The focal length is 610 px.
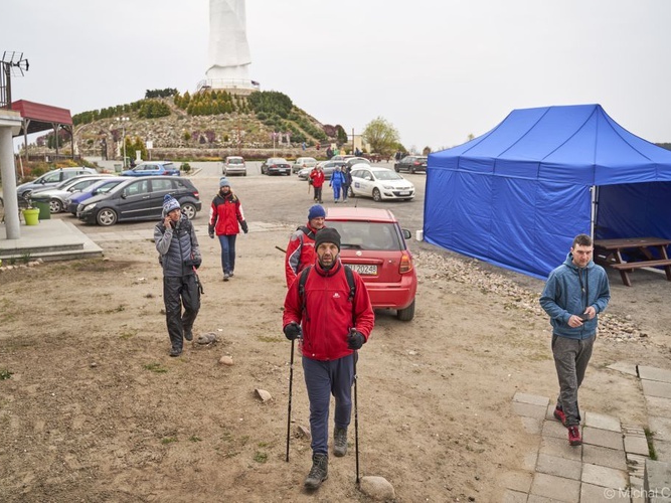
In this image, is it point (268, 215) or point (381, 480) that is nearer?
point (381, 480)

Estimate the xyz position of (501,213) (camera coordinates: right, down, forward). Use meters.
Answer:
(3.78, -0.86, 13.86)

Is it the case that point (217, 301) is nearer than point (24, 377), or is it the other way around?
point (24, 377)

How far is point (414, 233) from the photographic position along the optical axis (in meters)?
18.3

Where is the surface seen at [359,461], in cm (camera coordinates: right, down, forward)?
(19, 168, 488)

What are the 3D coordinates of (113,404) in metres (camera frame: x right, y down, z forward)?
(-2.11, 1.45, 5.74)

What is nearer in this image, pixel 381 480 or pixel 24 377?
pixel 381 480

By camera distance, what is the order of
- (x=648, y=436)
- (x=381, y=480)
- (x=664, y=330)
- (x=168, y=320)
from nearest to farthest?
(x=381, y=480) < (x=648, y=436) < (x=168, y=320) < (x=664, y=330)

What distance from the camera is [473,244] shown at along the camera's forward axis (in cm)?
1491

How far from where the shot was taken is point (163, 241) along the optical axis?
22.6 feet

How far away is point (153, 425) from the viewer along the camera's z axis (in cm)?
540

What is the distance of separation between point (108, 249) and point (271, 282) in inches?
225

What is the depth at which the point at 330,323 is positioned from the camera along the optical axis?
174 inches

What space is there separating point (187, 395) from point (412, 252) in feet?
33.4

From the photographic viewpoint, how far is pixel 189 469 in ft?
15.4

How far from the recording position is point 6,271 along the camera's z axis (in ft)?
39.1

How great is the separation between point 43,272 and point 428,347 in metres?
8.15

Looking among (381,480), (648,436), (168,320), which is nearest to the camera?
(381,480)

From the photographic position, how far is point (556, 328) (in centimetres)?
547

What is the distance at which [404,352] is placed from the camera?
7786mm

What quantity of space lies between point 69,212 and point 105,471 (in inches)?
815

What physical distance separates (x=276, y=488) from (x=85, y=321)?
16.9ft

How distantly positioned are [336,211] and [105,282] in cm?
484
